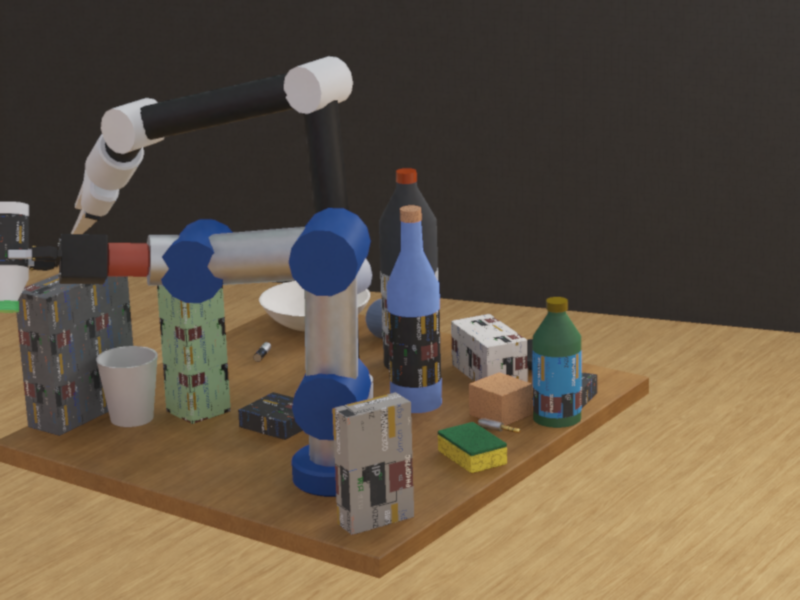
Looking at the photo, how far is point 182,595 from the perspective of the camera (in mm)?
4017

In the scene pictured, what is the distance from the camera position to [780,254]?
5.298 metres

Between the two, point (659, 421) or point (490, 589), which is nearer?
point (490, 589)

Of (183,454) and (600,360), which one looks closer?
(183,454)

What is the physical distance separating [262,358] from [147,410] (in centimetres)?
28.2

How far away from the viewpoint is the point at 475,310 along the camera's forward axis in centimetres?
560.5

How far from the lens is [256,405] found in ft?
9.142

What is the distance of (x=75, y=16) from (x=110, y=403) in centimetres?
325.7

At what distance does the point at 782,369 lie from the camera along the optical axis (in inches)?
200.91

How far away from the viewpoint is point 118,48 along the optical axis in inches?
229.17

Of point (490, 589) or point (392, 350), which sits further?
point (490, 589)

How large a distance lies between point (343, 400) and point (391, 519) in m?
0.168

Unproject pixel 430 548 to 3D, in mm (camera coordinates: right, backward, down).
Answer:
(66, -4186, 541)

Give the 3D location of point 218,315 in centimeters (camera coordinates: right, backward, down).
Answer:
(-26.3, -278.4, 2.2)

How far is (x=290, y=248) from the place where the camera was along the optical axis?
8.174 ft

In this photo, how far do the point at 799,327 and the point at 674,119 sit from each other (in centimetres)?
67.7

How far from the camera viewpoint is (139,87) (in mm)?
5839
